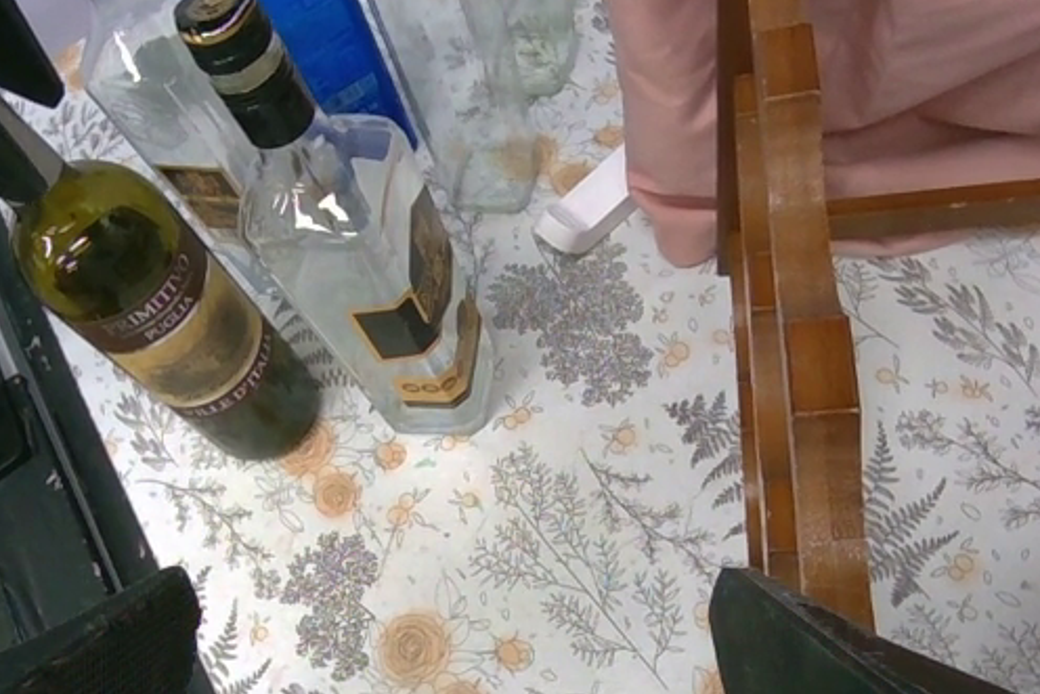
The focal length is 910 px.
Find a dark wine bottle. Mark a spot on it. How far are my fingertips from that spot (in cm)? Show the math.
Where the fingertips would meet: at (456, 589), depth ≈ 14.9 cm
Dark wine bottle: at (122, 269), depth ≈ 38.9 cm
Ahead = object depth - fingertip depth = 38.9 - 14.9 = 24.0 cm
Right of the fingertips ≈ -14.5 cm
Down from the fingertips ≈ -10.8 cm
Total distance = √(ahead² + right² + down²) = √(24.0² + (-14.5)² + (-10.8)²) = 30.0 cm
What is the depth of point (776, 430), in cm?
33.9
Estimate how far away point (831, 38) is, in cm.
40.1
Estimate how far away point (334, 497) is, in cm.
53.6
